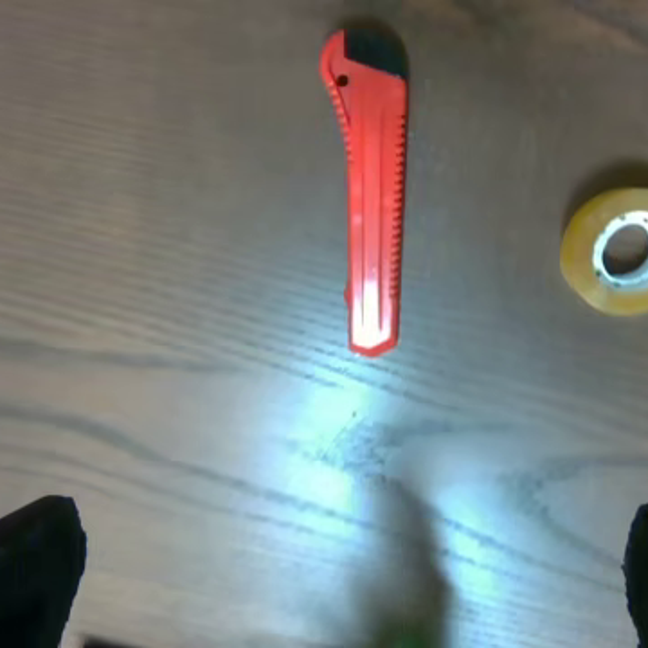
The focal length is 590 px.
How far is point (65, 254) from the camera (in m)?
0.303
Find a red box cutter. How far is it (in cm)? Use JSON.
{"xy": [362, 60], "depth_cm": 24.9}
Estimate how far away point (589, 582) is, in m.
0.320
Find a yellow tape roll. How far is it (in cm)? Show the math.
Position in the image: (634, 294)
Edges: (630, 189), (630, 314)
Size in pixels = 314 - 189 = 125 px
Actual size ≈ 5.5 cm
Distance from the camera = focal length * actual size / size in pixels = 590 * 5.5 / 125 = 26.0 cm
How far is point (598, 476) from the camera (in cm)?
30.3
